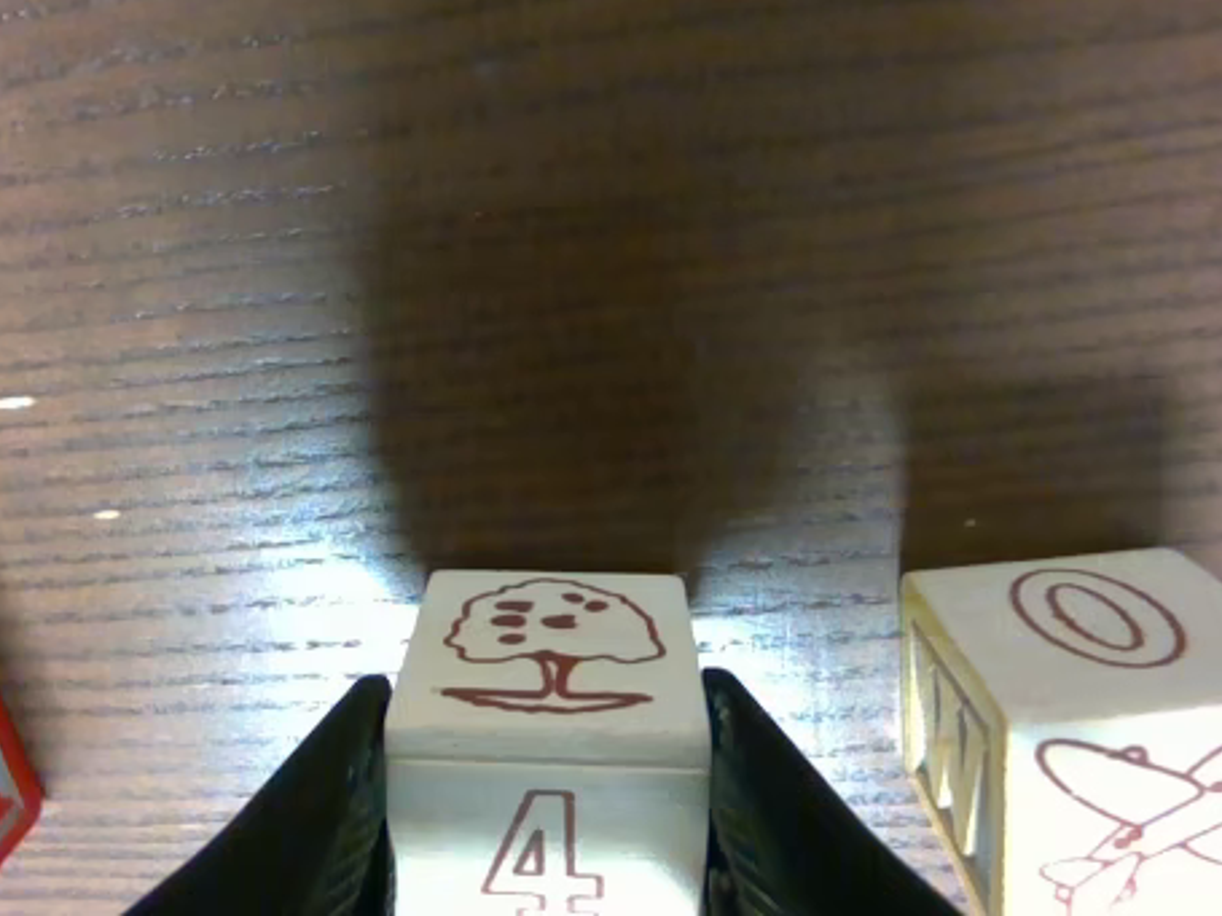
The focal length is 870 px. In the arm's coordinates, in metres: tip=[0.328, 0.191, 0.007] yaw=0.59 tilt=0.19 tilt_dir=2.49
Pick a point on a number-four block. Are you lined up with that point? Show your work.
Number-four block: pixel (549, 750)
Spot straight below the gripper: (530, 748)
Offset right in the image ≈ 0.003 m
Offset up in the image ≈ 0.009 m
Image right, in the arm's axes = (cos(yaw), sin(yaw)) = (cos(0.59), sin(0.59)) = (0.831, 0.556)
Image up, in the arm's axes = (-sin(yaw), cos(yaw)) = (-0.556, 0.831)
Move = offset right · image right + offset up · image up = 0.003 · (0.831, 0.556) + 0.009 · (-0.556, 0.831) = (-0.003, 0.009) m
Target = tip + move = (0.328, 0.191) + (-0.003, 0.009) = (0.325, 0.200) m
Length of the move = √((-0.003)² + 0.009²) = 0.009 m
Lined up (within 0.02 m)? 0.009 < 0.02, so yes
